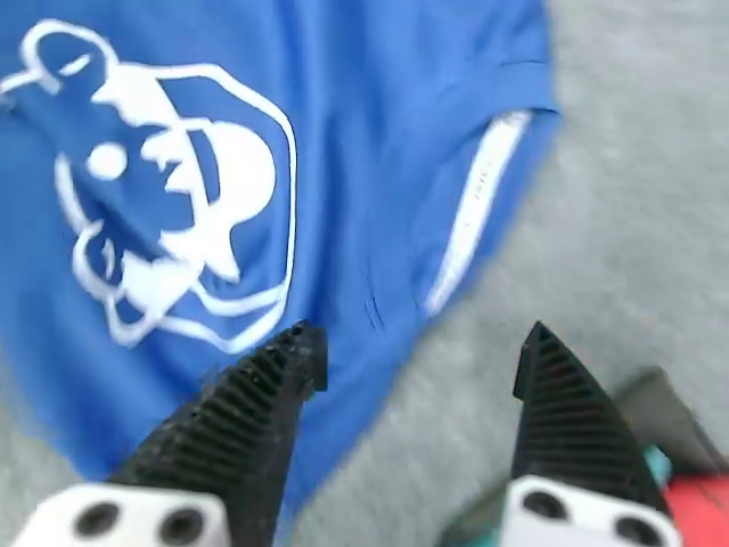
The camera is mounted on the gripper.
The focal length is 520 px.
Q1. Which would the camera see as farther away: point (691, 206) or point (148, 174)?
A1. point (691, 206)

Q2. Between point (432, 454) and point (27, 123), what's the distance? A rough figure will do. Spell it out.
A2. two hundred twenty-seven millimetres

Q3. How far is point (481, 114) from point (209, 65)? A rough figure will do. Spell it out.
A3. one hundred fourteen millimetres

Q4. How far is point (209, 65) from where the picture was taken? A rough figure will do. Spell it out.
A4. two hundred six millimetres

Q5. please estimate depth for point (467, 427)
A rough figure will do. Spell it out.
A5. two hundred fifty-two millimetres

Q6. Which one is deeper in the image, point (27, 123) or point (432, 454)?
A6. point (432, 454)

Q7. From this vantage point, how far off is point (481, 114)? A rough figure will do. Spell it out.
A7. two hundred twenty-three millimetres

